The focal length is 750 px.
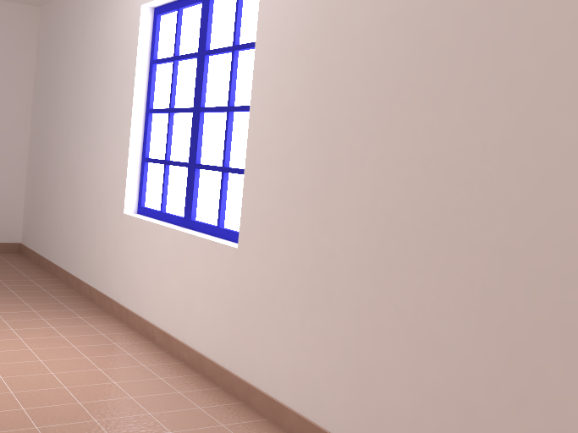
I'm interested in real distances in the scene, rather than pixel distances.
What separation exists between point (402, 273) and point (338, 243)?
42cm

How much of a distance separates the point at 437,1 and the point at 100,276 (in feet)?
12.4

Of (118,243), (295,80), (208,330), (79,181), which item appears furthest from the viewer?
(79,181)

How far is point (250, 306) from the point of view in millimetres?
3658

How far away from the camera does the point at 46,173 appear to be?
280 inches

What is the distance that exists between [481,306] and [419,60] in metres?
0.90

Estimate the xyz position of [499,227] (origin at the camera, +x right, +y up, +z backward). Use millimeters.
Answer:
(654, -36, -2295)

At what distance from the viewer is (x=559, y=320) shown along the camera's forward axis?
6.87ft

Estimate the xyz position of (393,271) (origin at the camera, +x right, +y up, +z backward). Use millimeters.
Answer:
(383, -202, -2732)

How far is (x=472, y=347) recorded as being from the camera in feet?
7.81

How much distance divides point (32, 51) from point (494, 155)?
21.1 ft

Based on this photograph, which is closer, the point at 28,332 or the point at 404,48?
the point at 404,48

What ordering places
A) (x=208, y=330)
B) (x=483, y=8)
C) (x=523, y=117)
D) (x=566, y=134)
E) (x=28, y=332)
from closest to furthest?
(x=566, y=134) < (x=523, y=117) < (x=483, y=8) < (x=208, y=330) < (x=28, y=332)

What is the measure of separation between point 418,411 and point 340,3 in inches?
65.0

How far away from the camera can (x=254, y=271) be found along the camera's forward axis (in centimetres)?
363

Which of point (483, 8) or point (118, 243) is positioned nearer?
point (483, 8)

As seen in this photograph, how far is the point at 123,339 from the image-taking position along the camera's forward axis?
4.67 m

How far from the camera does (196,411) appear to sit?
3.48m

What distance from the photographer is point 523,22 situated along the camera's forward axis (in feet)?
7.33

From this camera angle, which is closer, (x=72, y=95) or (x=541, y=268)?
(x=541, y=268)

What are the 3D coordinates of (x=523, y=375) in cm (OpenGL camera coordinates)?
(69, -47, -220)

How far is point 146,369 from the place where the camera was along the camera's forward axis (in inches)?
160

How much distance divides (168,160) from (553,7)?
3.19 meters
